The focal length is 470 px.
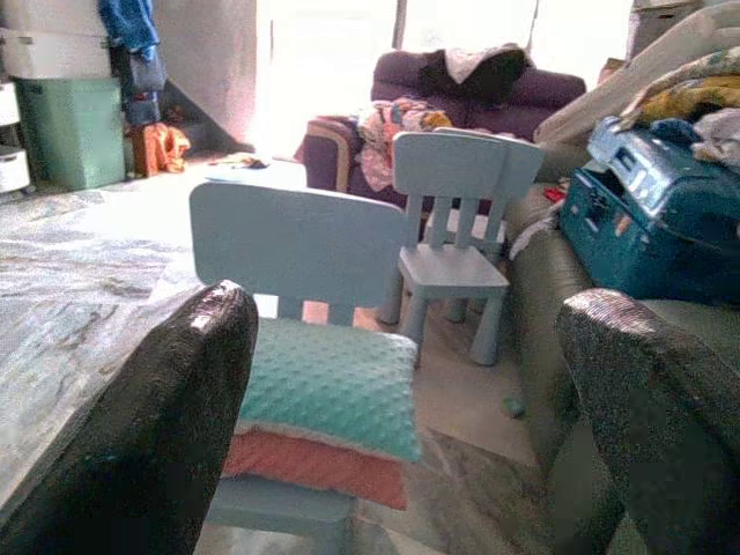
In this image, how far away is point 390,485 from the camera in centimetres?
68.2

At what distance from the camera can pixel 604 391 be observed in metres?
0.09

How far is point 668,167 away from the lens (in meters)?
0.89

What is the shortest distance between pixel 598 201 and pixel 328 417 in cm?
86.8

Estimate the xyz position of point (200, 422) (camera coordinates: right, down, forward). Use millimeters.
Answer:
(-26, 24, 73)

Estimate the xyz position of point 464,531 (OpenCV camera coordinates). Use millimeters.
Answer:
(204, 571, 1011)

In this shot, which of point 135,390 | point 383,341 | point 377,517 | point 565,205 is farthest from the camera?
point 565,205

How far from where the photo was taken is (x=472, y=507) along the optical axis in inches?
42.10

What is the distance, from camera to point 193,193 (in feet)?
2.69

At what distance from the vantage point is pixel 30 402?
1191 millimetres

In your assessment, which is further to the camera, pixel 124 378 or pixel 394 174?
pixel 394 174

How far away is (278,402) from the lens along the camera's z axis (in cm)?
64.5

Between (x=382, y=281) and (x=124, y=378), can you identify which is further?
(x=382, y=281)

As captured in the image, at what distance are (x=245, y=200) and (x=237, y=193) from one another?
0.059 ft

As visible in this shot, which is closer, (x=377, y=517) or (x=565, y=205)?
(x=377, y=517)

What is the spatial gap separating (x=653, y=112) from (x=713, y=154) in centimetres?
27.3

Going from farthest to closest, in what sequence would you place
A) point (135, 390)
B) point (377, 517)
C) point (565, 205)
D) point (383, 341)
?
point (565, 205)
point (377, 517)
point (383, 341)
point (135, 390)

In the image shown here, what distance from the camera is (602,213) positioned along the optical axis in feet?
3.57

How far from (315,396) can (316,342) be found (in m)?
0.11

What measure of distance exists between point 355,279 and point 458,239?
0.87 m

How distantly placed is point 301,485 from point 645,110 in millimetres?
1145

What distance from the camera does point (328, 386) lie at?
65.8cm

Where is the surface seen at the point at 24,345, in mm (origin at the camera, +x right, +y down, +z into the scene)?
(-1021, 228, 1382)
